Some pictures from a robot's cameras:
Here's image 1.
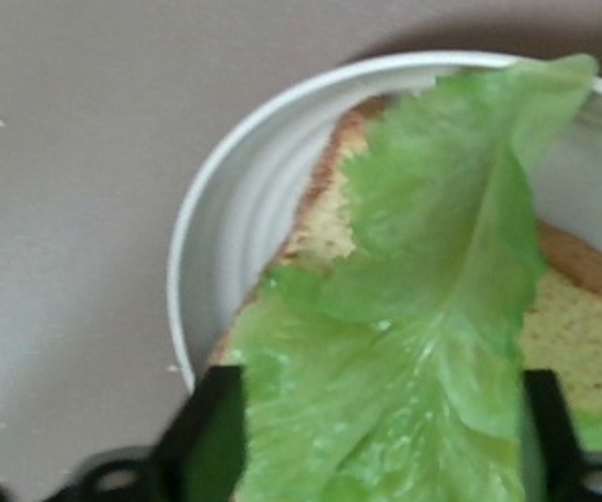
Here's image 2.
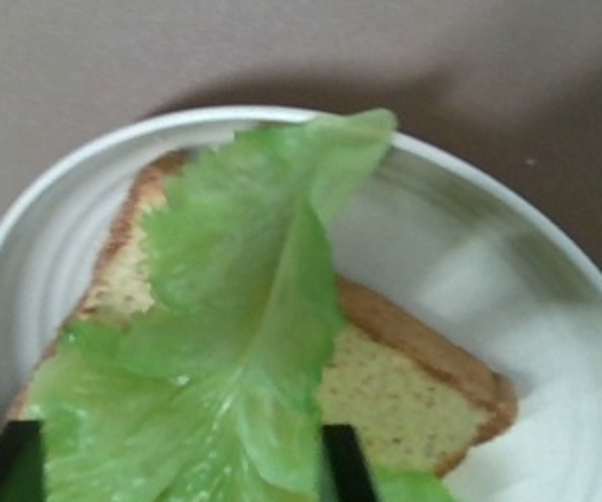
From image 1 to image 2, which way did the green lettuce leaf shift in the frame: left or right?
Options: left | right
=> left
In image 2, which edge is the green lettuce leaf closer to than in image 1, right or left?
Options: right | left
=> left
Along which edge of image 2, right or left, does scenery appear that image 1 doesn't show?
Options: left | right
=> right
